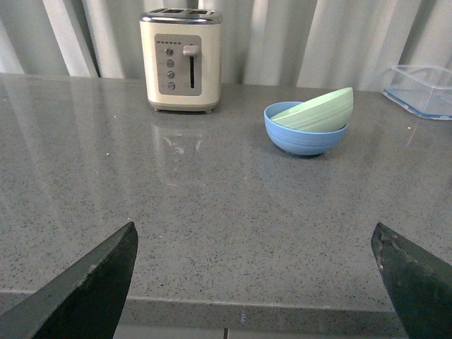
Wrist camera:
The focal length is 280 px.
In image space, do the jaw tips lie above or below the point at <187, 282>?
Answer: Above.
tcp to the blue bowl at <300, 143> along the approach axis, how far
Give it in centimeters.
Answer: 30.6 cm.
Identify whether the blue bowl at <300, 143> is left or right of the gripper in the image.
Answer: Right.
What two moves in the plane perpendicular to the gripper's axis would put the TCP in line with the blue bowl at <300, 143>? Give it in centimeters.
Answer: Right: 10.2 cm and down: 9.9 cm.
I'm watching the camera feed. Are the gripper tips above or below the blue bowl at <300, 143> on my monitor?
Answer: Below.
